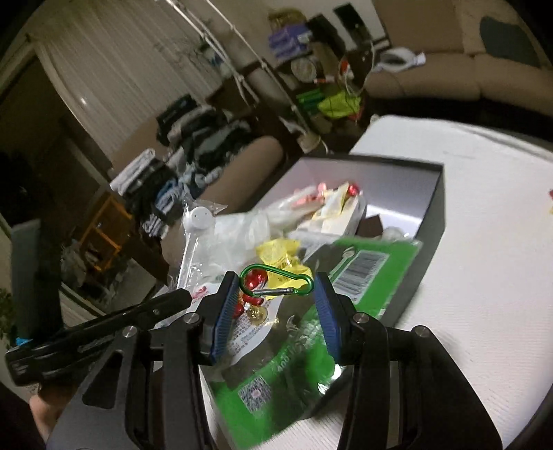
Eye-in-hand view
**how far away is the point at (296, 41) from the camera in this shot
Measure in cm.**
Maybe 127 centimetres.

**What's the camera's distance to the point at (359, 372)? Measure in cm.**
Somewhere near 5 centimetres.

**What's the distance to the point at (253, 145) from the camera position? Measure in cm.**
93 centimetres from the camera.

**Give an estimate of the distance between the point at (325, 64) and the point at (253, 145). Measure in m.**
About 1.11 metres.

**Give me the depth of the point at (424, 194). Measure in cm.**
23 centimetres from the camera.

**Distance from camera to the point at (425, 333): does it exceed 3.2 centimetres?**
Yes.

